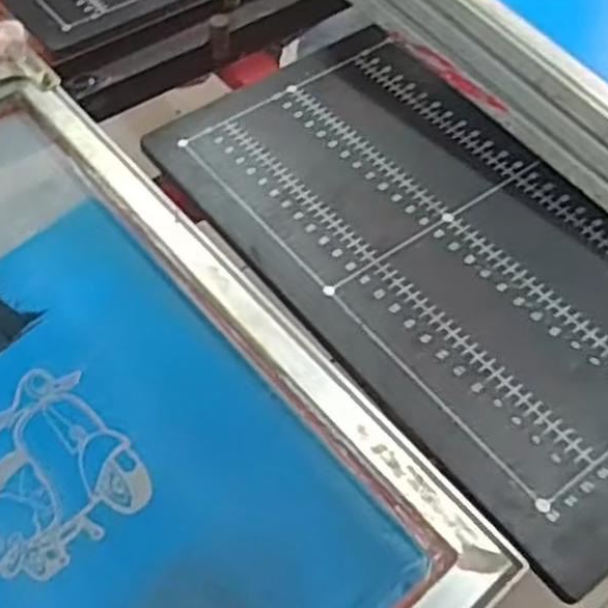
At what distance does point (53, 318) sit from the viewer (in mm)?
700

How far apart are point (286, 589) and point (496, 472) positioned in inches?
8.05

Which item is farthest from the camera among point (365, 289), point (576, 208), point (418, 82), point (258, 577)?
point (418, 82)

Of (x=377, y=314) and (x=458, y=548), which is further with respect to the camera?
(x=377, y=314)

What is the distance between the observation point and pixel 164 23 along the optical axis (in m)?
1.014

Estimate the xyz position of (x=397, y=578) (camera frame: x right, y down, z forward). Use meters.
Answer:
(0.064, 0.198, 0.638)

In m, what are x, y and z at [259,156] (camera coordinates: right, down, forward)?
(-0.050, -0.168, 0.896)

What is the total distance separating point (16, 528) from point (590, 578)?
434mm

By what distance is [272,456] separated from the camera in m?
0.667

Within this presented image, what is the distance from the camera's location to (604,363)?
786 mm

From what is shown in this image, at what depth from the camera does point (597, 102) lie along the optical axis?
819 millimetres

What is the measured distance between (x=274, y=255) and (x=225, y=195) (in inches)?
3.78

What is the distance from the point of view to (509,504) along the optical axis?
0.696 metres

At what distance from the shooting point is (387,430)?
0.675 m

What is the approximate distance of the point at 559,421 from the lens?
2.448ft

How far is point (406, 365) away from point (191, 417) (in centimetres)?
20.5

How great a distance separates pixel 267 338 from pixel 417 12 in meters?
0.440

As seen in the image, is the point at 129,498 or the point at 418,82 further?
the point at 418,82

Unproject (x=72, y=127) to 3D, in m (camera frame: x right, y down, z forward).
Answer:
(-0.238, -0.182, 0.782)

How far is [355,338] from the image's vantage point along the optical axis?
767mm

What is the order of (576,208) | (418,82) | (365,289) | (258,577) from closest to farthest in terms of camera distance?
(258,577) → (365,289) → (576,208) → (418,82)

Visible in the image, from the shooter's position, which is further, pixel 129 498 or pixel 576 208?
pixel 576 208

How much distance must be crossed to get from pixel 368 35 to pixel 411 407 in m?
0.536
